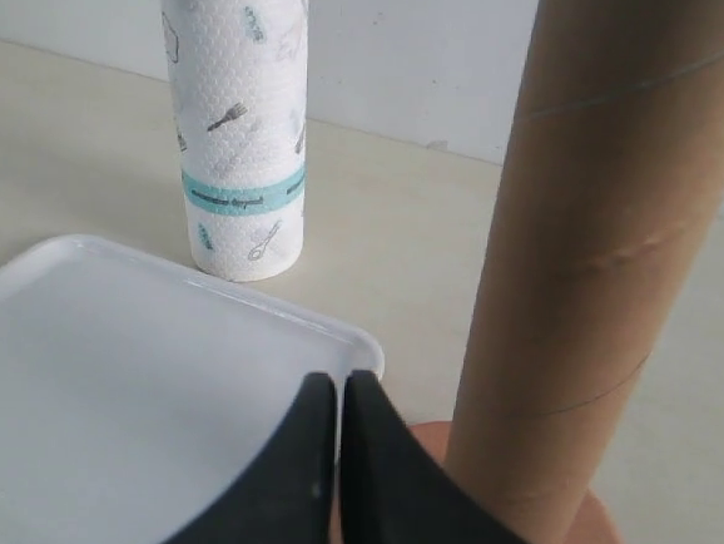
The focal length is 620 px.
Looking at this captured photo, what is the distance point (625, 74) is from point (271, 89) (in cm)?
25.3

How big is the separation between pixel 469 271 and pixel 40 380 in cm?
28.7

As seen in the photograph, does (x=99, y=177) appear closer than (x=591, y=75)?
No

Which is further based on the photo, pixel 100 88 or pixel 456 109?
pixel 100 88

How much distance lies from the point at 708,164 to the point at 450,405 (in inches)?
9.76

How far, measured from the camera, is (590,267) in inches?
5.64

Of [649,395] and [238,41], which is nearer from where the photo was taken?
[238,41]

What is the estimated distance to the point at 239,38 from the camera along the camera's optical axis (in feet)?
1.03

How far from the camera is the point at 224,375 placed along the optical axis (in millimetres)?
354

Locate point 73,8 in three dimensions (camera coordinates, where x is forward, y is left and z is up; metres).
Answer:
(0.694, 0.330, 0.301)

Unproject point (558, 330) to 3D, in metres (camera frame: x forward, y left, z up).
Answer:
(0.158, -0.049, -0.015)

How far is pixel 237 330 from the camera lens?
38.3cm

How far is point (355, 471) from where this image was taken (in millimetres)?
91

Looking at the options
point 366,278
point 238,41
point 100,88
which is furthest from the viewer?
point 100,88

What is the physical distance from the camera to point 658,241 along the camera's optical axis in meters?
0.14

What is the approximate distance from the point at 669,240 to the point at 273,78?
250 millimetres

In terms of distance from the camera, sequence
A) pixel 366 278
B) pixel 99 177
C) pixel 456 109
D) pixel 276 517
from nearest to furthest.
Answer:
pixel 276 517
pixel 366 278
pixel 99 177
pixel 456 109

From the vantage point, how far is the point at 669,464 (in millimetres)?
331

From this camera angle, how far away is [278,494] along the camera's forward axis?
0.249 feet

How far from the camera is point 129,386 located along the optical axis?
34.4 centimetres

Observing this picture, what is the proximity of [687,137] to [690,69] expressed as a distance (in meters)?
0.01

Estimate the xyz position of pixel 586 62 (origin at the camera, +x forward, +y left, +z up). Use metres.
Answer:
(0.119, -0.043, 0.040)

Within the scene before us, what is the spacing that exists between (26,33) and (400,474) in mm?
848
